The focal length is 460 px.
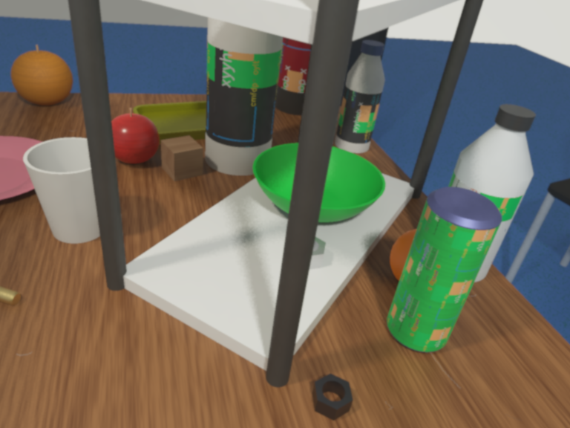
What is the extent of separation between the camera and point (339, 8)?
7.79 inches

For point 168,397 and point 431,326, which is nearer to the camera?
point 168,397

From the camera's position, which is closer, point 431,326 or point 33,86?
point 431,326

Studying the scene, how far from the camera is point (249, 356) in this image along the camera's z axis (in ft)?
1.171

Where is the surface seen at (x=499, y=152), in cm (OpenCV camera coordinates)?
(18.8, -5.4, 40.5)

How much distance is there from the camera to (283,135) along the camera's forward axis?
0.718 meters

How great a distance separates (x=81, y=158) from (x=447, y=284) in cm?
36.2

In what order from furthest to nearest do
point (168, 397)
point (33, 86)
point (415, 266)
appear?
point (33, 86), point (415, 266), point (168, 397)

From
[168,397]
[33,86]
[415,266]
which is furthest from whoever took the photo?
[33,86]

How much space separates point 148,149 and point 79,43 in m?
0.287

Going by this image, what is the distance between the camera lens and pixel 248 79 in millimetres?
530

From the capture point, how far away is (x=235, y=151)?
1.900 ft

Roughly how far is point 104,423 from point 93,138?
0.633 feet

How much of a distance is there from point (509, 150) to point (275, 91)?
28.1 centimetres

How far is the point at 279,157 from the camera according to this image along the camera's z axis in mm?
555

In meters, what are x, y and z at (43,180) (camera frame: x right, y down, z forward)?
(-0.210, -0.029, 0.402)

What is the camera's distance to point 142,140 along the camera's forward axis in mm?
561

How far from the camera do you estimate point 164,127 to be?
686 mm

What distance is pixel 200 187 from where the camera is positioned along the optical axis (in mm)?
563

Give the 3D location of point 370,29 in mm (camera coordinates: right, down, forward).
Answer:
(47, -100, 251)

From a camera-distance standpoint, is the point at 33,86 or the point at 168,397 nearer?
the point at 168,397

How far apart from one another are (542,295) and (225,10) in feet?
6.328

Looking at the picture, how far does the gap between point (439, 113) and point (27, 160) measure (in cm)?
43.2
